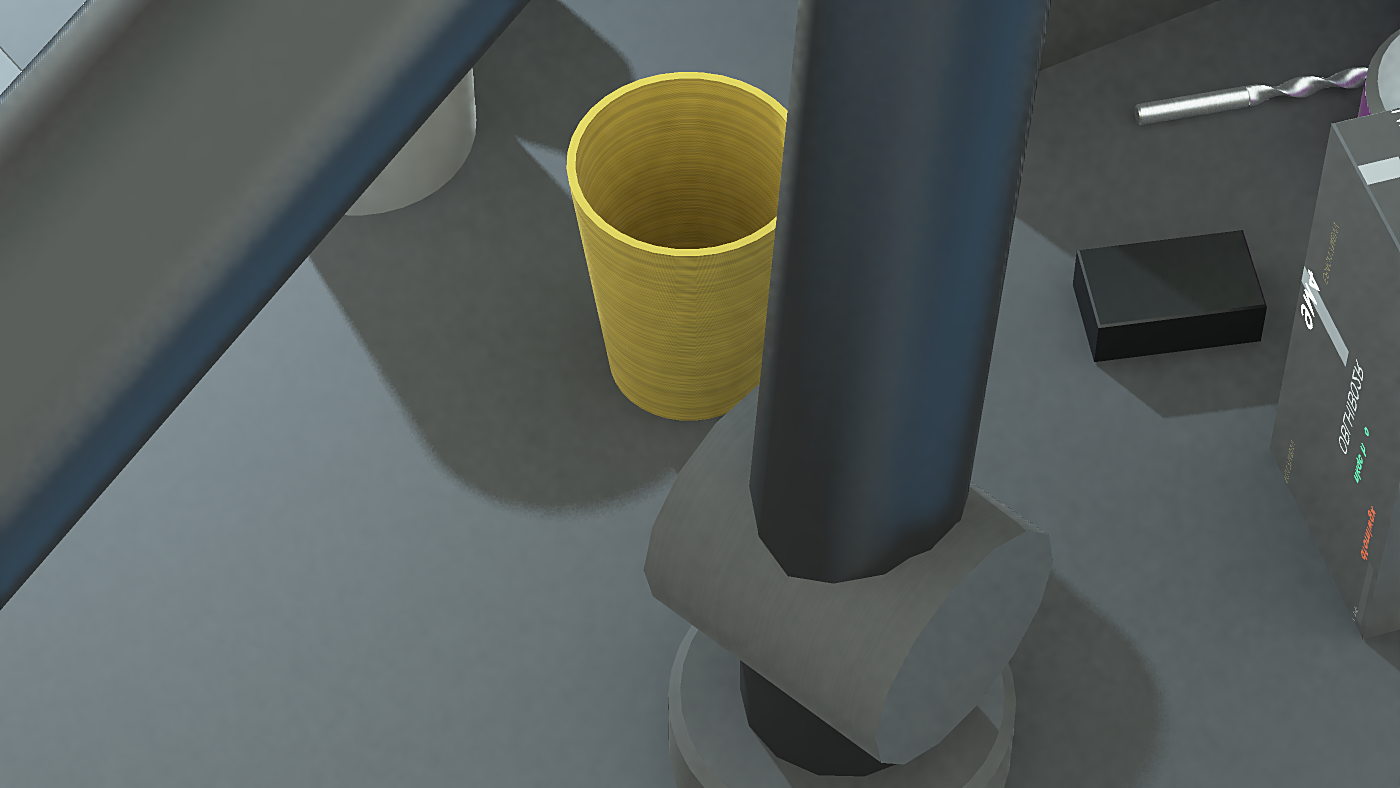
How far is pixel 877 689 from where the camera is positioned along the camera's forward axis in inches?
46.70

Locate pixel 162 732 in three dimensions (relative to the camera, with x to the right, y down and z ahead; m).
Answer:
(-0.181, 0.114, 1.325)

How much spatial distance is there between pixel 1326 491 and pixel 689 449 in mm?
224

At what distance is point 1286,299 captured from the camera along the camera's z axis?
1438 millimetres

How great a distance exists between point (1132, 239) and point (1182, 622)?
0.171m

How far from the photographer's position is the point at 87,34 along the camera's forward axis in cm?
77.4

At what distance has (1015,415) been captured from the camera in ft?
4.613

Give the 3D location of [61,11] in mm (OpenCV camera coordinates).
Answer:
(-247, -148, 1526)

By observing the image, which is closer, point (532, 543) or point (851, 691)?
point (851, 691)

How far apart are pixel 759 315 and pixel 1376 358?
0.219 m

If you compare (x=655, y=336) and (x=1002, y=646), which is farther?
(x=655, y=336)

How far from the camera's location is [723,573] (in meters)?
1.211

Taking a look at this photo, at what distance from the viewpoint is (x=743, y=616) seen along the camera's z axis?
47.75 inches

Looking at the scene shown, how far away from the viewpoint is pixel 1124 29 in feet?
4.964

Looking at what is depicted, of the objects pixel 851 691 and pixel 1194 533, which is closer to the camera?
pixel 851 691

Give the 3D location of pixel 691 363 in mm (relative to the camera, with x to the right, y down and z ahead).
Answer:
(-3, -11, 1371)

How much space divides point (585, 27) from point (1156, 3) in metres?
0.220

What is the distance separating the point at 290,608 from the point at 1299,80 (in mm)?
438

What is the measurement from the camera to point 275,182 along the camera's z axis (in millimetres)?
769

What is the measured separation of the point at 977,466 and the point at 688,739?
0.173 metres

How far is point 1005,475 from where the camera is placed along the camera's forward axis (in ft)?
4.560
